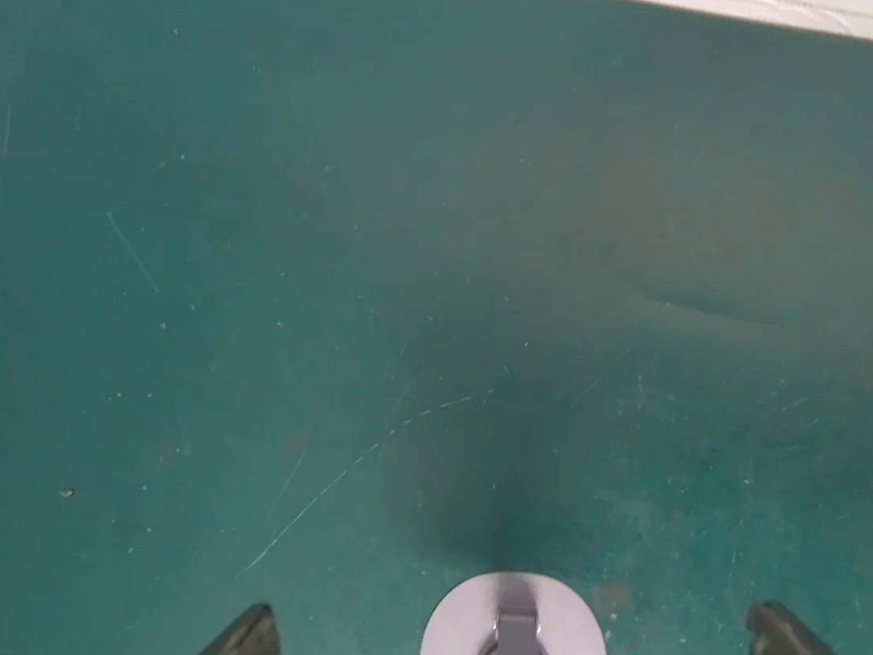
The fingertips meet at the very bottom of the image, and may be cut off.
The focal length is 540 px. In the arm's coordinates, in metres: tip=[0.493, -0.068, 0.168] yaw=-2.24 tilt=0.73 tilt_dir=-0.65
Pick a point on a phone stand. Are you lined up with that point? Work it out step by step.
Phone stand: pixel (460, 633)
Spot straight below the gripper: (507, 645)
Offset right in the image ≈ -0.022 m
Offset up in the image ≈ -0.033 m, ignoring height (the point only appears above the landing spot because of the viewpoint)
Image right, in the arm's axes = (cos(yaw), sin(yaw)) = (cos(-2.24), sin(-2.24)) = (-0.620, -0.784)
Image up, in the arm's axes = (-sin(yaw), cos(yaw)) = (0.784, -0.620)
Move = offset right × image right + offset up × image up = -0.022 × (-0.620, -0.784) + (-0.033) × (0.784, -0.620) = (-0.012, 0.038) m
New position = tip + move = (0.493, -0.068) + (-0.012, 0.038) = (0.481, -0.030) m
Distance to move = √((-0.012)² + 0.038²) = 0.040 m
Lined up (within 0.02 m)? 0.040 ≥ 0.02, so no
